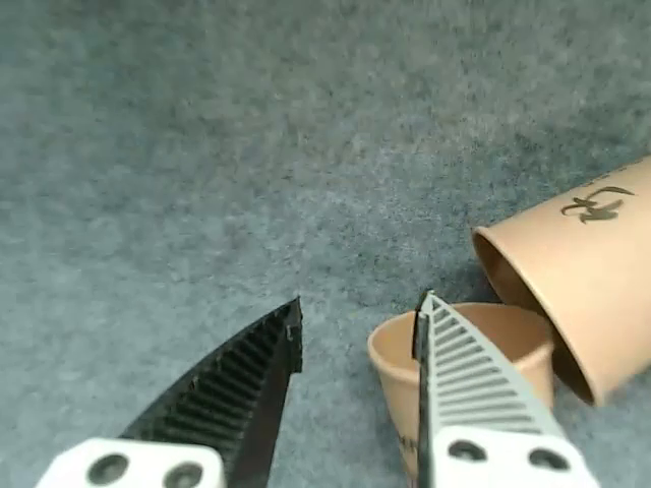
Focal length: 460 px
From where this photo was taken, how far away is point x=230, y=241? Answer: 24.5 cm
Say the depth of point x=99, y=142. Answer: 26.9 cm
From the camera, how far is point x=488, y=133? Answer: 21.4 cm
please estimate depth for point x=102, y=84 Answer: 27.1 cm
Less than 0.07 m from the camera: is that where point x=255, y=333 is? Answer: no
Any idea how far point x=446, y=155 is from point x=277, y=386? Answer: 14.8 cm
